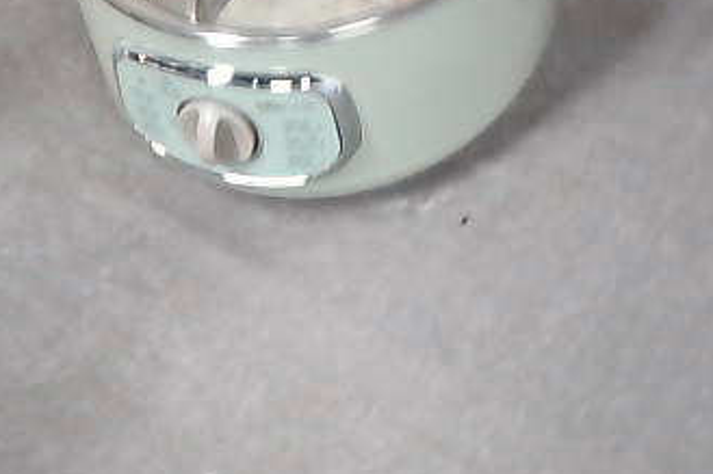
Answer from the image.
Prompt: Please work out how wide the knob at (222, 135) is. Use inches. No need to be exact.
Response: 1 in

